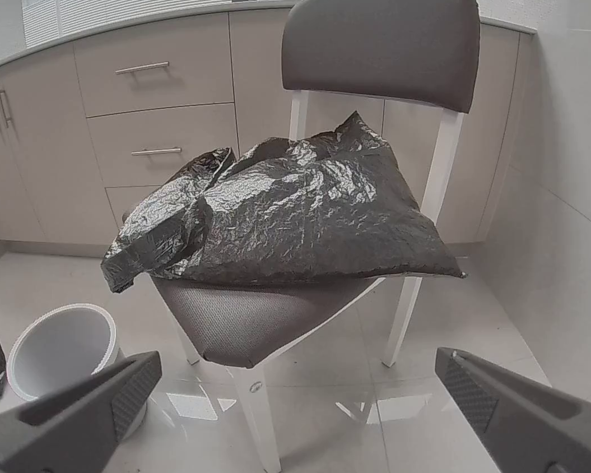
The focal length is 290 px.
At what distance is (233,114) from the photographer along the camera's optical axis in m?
0.682

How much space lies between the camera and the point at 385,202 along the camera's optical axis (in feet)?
1.036

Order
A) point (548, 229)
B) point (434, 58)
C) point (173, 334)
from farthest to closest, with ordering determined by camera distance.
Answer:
point (173, 334) > point (548, 229) > point (434, 58)

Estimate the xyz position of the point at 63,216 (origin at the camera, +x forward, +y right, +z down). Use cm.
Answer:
(85.6, -82.6, -5.5)

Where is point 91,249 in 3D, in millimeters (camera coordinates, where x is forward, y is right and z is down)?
(1006, -807, 66)

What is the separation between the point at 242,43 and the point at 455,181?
695 millimetres

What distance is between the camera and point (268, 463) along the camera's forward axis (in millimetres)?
442

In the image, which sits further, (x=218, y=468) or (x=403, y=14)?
(x=218, y=468)

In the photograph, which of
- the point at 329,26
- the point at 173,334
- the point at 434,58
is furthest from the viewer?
the point at 173,334

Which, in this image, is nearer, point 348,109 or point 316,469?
point 316,469

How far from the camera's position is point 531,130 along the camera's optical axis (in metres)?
0.619

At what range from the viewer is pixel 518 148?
0.684 metres

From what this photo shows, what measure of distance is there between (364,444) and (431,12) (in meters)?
0.767

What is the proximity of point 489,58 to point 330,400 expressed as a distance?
3.038 ft

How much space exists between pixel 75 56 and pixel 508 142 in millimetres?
1242

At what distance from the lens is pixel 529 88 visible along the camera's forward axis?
59.3cm

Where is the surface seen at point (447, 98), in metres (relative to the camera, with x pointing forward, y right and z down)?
(0.336, 0.206, -0.182)

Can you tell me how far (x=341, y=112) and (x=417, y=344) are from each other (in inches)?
25.06

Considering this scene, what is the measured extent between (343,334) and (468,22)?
0.734 metres

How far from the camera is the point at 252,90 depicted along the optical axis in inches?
25.63

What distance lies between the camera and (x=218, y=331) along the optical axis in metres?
0.243

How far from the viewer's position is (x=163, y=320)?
0.807m

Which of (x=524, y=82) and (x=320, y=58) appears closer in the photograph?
(x=320, y=58)
